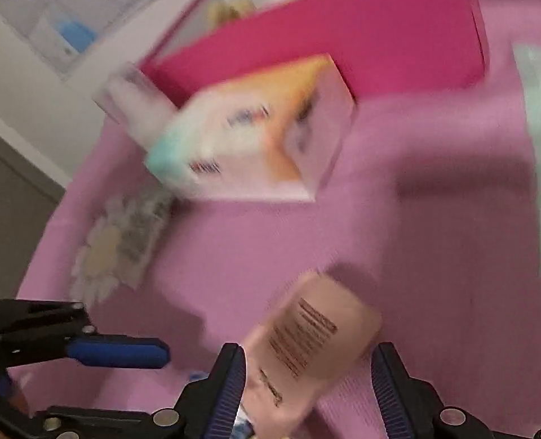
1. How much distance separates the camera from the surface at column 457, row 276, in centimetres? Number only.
13.6
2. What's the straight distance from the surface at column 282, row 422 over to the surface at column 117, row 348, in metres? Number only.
0.099
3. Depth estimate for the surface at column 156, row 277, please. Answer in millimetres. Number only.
255
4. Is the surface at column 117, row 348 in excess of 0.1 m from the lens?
yes
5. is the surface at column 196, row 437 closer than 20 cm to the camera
yes
